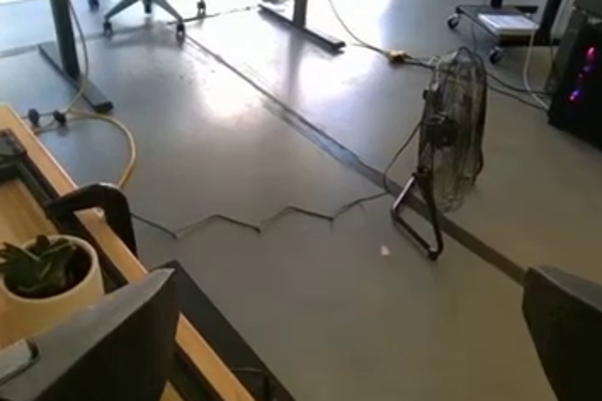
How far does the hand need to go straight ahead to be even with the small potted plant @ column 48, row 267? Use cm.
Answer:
About 29.0 centimeters
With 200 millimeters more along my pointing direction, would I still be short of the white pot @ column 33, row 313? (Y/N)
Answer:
Y
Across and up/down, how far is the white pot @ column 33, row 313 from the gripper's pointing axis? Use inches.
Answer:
Left by 8.8 inches, then down by 7.1 inches
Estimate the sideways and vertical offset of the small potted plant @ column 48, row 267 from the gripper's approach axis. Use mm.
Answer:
Left by 219 millimeters, then down by 154 millimeters
